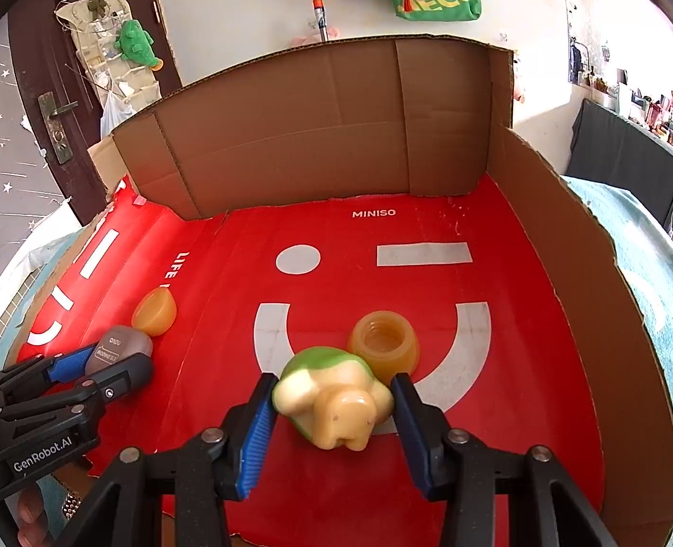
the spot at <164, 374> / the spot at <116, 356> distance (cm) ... 3.6
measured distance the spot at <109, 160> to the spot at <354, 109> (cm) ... 24.8
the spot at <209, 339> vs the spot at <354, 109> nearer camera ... spot at <209, 339>
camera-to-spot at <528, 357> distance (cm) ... 11.9
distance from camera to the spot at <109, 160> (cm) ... 21.9
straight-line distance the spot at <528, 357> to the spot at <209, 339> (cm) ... 18.2
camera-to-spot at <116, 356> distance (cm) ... 14.1
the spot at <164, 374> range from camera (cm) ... 15.2
